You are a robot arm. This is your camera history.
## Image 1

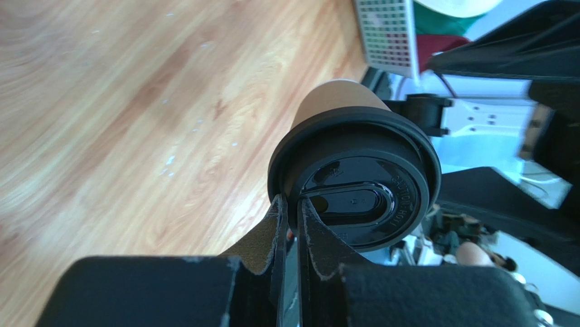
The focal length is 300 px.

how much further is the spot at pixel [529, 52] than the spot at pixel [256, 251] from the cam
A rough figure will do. roughly 7 centimeters
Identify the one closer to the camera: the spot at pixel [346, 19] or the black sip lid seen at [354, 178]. the black sip lid seen at [354, 178]
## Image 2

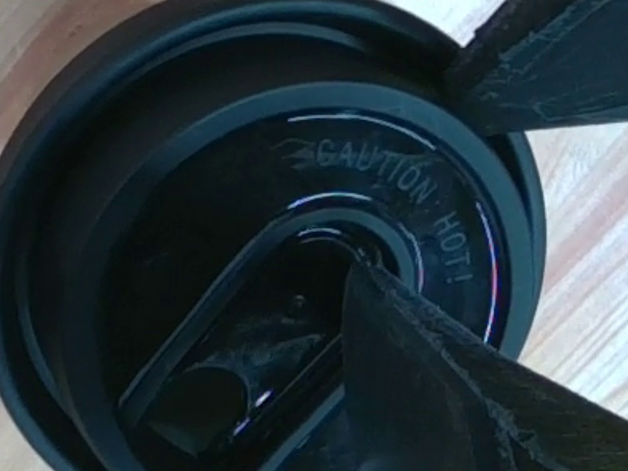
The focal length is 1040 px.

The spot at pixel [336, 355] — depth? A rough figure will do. roughly 15 centimeters
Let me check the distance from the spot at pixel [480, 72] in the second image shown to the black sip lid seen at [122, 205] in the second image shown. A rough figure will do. roughly 5 centimeters
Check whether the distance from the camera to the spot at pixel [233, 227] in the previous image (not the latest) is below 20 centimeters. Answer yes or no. no
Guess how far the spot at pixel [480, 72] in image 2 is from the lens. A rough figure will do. roughly 14 centimeters
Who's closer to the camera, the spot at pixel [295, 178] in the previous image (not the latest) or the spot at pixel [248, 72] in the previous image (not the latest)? the spot at pixel [295, 178] in the previous image (not the latest)
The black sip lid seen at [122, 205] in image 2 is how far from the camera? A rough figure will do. roughly 13 centimeters
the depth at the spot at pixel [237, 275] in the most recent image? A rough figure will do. roughly 14 centimeters
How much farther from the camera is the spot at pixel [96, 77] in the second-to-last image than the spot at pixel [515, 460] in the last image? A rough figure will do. 13 centimeters
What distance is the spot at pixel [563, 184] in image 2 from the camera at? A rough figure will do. roughly 28 centimeters
